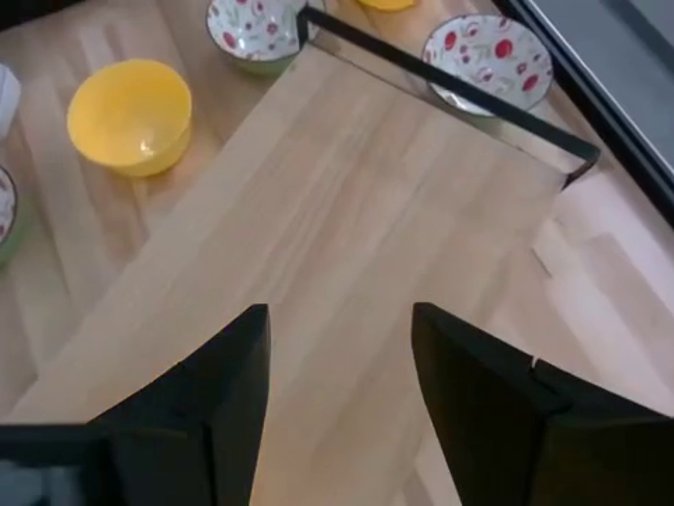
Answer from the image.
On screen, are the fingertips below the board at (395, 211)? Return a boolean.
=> True.
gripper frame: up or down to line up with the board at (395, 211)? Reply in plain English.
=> For pointing at the board at (395, 211), the required vertical shift in the gripper's own frame is down.
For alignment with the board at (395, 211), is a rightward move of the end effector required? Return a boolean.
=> True
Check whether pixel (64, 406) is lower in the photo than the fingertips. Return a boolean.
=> True.
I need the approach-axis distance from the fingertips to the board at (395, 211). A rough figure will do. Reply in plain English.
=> Only counting the approach direction, the board at (395, 211) is forward of the fingertip plane by 18 cm.
